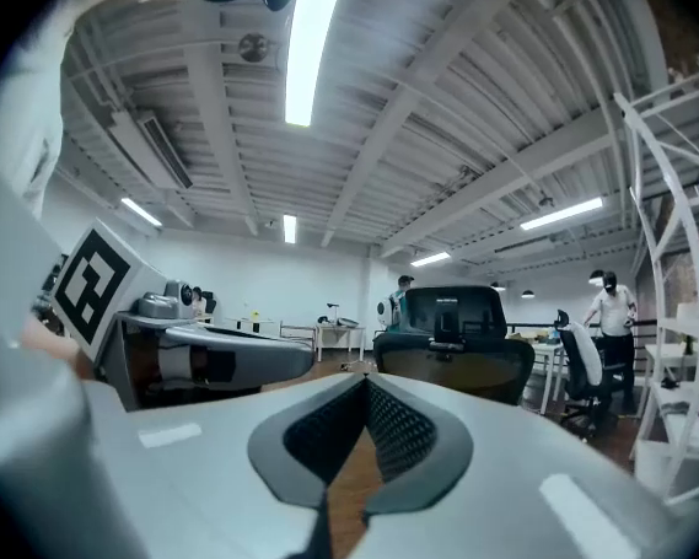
Pixel (258, 208) is at a depth of 3.64 metres.
Of pixel (262, 178) and pixel (488, 178), the one nearer the lens is pixel (488, 178).
distance from pixel (453, 204) to pixel (262, 178) is roughly 3.12 metres
Relative to the camera, pixel (275, 313) sits at a depth of 4.18 metres.
Pixel (240, 171) has a depth from the camera of 2.41 metres.
By my estimate, pixel (445, 214) is 2.74 metres from the camera.
In this image, the depth of pixel (453, 204) is roughly 2.56 metres.
